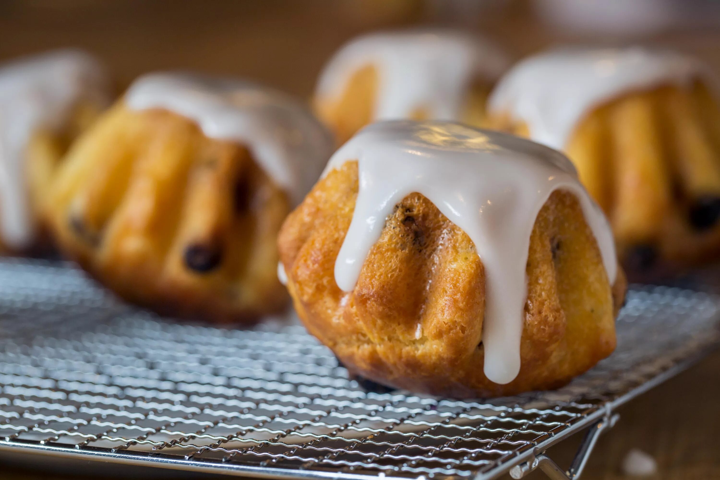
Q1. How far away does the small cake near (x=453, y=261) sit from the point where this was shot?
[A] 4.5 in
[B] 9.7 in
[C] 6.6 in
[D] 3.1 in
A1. [B]

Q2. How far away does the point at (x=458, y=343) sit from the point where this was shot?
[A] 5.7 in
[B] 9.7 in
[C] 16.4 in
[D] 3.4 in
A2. [B]

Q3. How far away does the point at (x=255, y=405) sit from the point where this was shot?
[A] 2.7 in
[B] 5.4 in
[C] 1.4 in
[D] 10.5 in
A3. [D]

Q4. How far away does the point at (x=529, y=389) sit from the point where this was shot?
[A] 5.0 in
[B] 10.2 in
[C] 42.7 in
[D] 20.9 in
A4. [B]

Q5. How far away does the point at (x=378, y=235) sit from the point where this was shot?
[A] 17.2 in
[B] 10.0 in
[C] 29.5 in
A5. [B]

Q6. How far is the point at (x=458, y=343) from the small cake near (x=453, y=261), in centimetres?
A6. 1.7 cm

